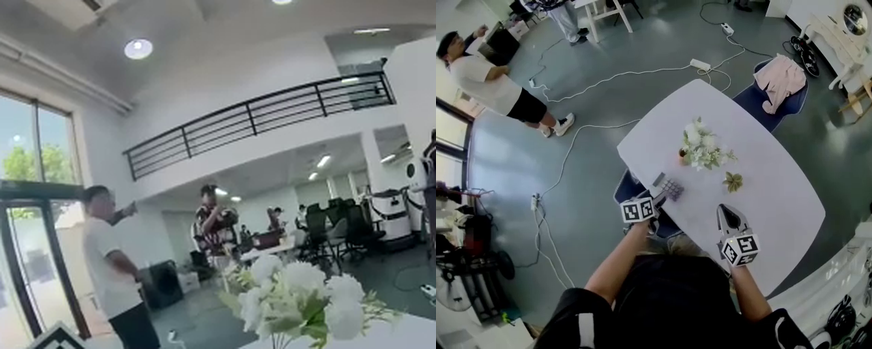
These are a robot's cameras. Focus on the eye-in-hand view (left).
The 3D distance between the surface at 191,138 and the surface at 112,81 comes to 2.7 m.
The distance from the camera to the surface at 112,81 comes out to 5.8 m.
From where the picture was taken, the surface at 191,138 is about 5.3 m away.
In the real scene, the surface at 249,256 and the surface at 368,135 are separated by 3.7 m, point to point.
